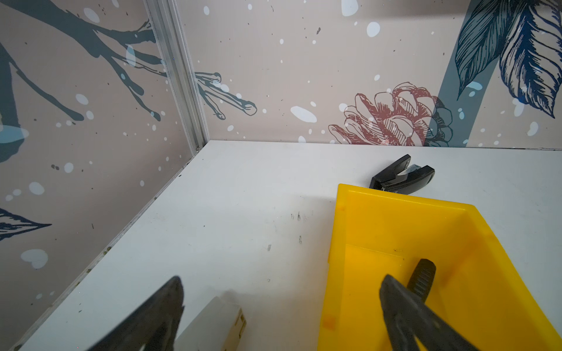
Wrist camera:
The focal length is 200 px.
<question>In 3D, how far are the fingertips from the black stapler? Reply in plain English.</question>
<answer>From the end effector fingertips to the black stapler it is 274 mm.</answer>
